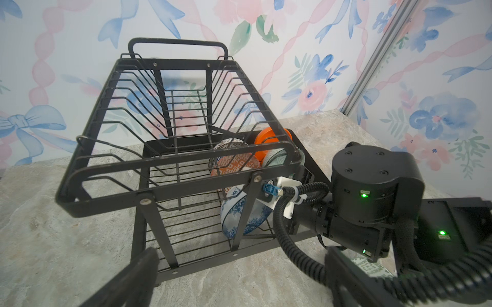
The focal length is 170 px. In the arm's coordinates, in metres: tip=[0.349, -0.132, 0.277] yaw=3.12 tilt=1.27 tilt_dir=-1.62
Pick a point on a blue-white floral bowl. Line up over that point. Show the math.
Blue-white floral bowl: at (234, 215)
Where the gripper would land: below the picture
Gap right in the picture ≈ 0.009 m
Gap up in the picture ≈ 0.124 m
Picture right, in the arm's axes = (cos(yaw), sin(yaw)) = (cos(3.12), sin(3.12)) = (-1.000, 0.022)
Picture up, in the arm's axes = (-sin(yaw), cos(yaw)) = (-0.022, -1.000)
Move = gap right · picture right + gap up · picture up = 0.009 · (-1.000, 0.022) + 0.124 · (-0.022, -1.000) = (-0.012, -0.124) m
Target = tip + move = (0.349, -0.132) + (-0.012, -0.124) = (0.337, -0.256) m
Distance to move = √((-0.012)² + (-0.124)²) = 0.125 m
Already lined up (within 0.02 m)? 0.125 ≥ 0.02, so no
